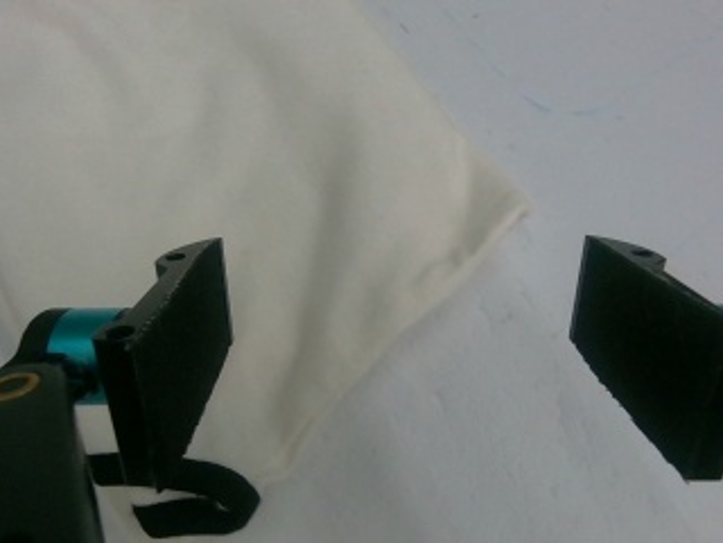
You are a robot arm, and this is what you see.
How far from the black strap at (x=195, y=498) is the surface at (x=333, y=489), in inches? -> 1.8 in or so.
From the camera, how far is the surface at (x=265, y=446), in inches? -> Looks like 6.7 in.
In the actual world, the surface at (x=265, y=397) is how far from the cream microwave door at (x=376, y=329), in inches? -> I'd need a view that shows the cream microwave door, and this one doesn't.
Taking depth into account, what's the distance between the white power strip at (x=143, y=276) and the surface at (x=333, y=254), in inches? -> This photo doesn't show any white power strip.
